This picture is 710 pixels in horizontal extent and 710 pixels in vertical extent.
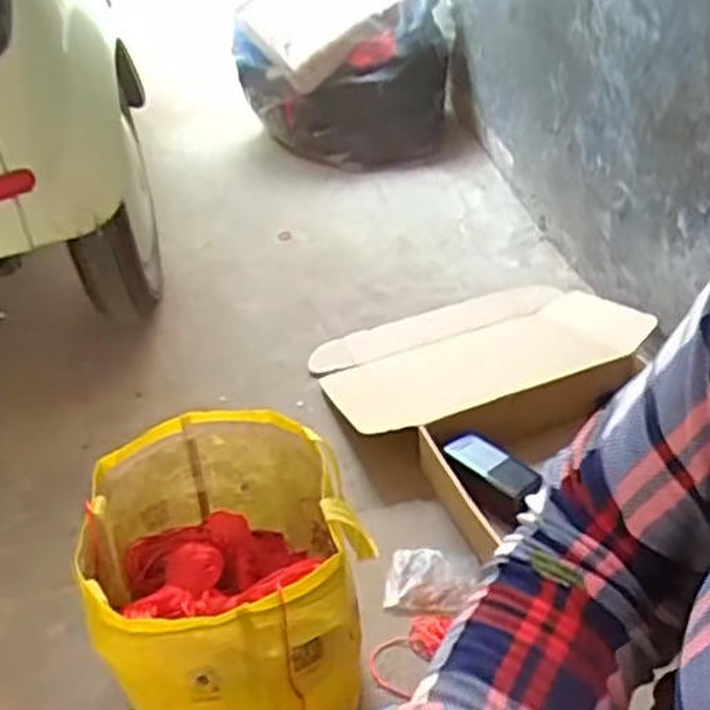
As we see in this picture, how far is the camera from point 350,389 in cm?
122.6

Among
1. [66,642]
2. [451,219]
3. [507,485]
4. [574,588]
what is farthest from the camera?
[451,219]

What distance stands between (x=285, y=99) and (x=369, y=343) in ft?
2.118

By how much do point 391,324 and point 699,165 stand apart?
0.513 meters

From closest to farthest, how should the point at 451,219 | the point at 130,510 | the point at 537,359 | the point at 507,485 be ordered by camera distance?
the point at 130,510, the point at 507,485, the point at 537,359, the point at 451,219

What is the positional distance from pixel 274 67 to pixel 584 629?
4.872 feet

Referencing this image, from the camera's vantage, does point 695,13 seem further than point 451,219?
No

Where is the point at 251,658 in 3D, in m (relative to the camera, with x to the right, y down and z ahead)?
(-0.088, 0.257, 0.695)

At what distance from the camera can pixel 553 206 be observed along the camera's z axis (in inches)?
55.75

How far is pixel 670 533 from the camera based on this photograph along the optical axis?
0.342 metres

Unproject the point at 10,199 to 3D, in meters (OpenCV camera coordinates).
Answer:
(-0.420, -0.189, 1.029)

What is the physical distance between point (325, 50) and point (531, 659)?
60.84 inches

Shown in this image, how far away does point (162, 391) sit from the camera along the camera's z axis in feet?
3.999

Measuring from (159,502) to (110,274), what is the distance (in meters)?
0.556

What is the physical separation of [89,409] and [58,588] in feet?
0.975

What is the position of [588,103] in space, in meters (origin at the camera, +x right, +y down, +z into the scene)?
(0.350, -0.376, 1.245)

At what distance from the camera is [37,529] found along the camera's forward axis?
105.8 cm

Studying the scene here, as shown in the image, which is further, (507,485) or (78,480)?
(78,480)

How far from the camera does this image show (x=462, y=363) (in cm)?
127.0

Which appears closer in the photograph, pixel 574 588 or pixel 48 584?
pixel 574 588

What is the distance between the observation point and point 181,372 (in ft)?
4.008

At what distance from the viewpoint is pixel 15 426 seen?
113.2 centimetres

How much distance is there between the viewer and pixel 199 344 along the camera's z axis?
1.226 m
